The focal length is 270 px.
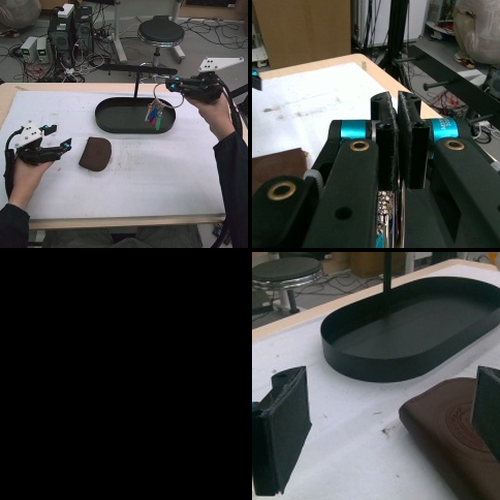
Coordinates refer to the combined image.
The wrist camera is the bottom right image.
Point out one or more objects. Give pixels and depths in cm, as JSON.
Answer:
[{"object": "brown pouch", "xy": [451, 437], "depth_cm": 18.5}]

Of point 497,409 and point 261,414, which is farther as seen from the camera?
point 497,409

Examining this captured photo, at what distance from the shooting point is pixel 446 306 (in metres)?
0.44

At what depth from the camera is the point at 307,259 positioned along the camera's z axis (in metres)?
1.21

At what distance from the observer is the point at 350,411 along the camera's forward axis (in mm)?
252

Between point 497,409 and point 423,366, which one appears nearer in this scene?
point 497,409

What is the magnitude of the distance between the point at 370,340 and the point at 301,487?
213 millimetres

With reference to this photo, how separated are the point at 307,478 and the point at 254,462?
5.24 inches

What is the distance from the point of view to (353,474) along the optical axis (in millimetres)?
197

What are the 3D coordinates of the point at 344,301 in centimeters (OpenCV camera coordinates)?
(-5.9, -13.8, 49.7)

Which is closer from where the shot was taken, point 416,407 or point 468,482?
point 468,482

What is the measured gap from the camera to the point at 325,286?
238.9cm

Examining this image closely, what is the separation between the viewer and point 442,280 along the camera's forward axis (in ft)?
1.53

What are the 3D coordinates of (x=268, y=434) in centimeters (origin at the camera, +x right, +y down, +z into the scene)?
(-3.0, 1.6, 7.2)

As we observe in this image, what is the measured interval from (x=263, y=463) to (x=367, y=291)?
49.9cm

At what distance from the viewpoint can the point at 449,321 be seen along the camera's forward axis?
1.294ft

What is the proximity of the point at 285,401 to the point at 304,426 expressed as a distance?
19 millimetres

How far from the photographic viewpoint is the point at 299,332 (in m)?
0.38
